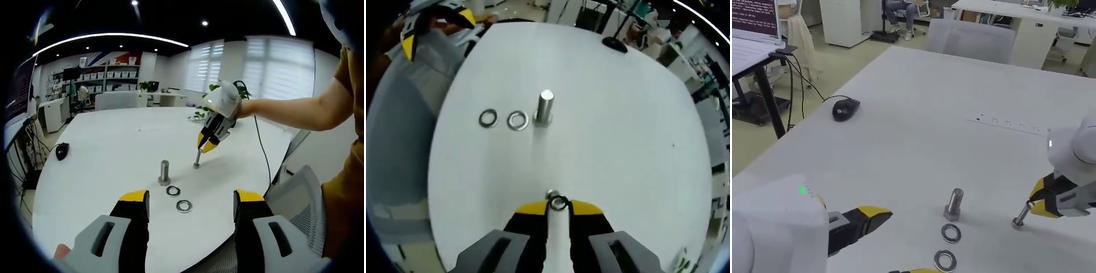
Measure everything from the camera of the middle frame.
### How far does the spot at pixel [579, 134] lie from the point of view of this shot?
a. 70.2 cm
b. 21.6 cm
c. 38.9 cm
b

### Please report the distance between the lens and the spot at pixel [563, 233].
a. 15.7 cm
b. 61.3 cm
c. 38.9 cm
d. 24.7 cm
a

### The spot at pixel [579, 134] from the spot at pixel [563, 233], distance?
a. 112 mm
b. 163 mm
b

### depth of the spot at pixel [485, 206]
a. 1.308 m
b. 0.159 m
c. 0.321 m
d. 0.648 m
b

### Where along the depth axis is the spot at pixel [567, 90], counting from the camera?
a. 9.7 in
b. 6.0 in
a

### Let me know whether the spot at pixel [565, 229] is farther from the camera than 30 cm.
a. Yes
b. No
b

